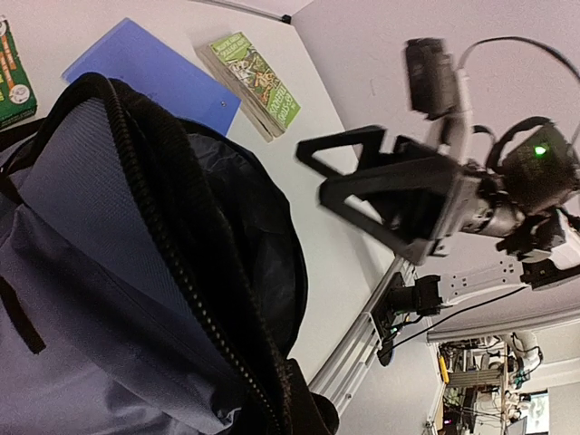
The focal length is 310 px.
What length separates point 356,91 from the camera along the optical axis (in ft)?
2.491

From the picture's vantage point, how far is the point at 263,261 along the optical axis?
29.8cm

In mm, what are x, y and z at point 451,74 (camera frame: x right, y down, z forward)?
(113, -91, 171)

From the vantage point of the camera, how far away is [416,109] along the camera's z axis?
0.200 metres

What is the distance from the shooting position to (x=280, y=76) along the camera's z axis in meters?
0.618

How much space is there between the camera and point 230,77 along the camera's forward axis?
0.466 m

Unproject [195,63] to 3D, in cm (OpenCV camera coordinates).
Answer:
(-14.0, -23.8, 44.5)

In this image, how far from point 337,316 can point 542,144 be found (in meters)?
0.455

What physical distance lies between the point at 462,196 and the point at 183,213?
17.5cm

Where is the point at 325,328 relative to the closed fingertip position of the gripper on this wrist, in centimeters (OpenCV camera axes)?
(7.6, 15.1, 41.5)

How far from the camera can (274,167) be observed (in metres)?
0.521

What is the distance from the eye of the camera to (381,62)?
69.5cm

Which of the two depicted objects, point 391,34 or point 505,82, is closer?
point 505,82

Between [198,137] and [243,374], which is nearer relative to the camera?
[243,374]

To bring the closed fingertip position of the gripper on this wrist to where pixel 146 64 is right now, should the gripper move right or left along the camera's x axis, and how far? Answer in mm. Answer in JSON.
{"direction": "left", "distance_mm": 189}

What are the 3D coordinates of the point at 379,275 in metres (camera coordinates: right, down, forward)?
(0.233, 0.152, 0.707)

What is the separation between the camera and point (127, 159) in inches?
2.71

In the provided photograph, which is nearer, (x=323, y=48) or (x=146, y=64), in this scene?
(x=146, y=64)

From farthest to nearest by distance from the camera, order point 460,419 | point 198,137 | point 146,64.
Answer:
point 460,419 → point 146,64 → point 198,137

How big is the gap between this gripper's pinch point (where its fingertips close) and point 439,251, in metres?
0.148

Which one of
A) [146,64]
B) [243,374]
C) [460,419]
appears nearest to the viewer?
[243,374]

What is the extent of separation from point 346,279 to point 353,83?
502 mm

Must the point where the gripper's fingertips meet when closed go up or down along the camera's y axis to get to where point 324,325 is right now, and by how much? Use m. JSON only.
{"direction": "down", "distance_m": 0.146}

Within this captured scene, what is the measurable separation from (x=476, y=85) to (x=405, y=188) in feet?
2.061

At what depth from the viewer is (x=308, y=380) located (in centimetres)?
44.3

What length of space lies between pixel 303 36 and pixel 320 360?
0.810 m

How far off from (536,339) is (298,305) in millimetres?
2080
